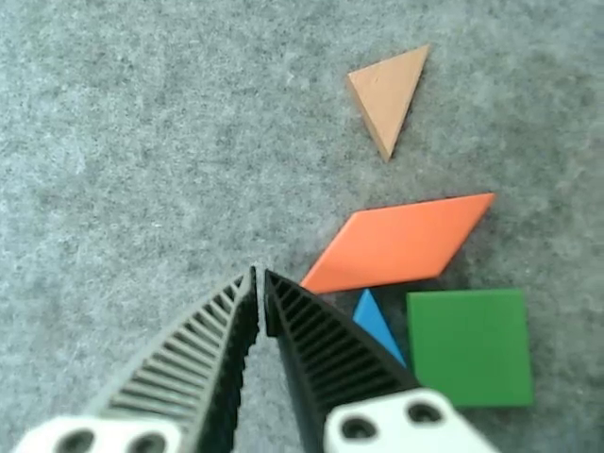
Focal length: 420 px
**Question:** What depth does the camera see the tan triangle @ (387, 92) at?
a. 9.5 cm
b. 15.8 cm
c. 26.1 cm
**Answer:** b

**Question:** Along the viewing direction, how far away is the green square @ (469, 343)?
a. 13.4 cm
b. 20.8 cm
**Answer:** a

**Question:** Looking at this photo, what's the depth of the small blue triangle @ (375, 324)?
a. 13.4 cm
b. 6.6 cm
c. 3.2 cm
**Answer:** a

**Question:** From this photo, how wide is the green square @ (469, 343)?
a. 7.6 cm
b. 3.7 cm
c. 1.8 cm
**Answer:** b

